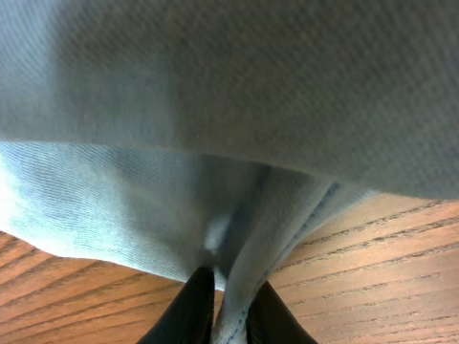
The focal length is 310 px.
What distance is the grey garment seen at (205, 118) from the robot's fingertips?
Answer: about 65 mm
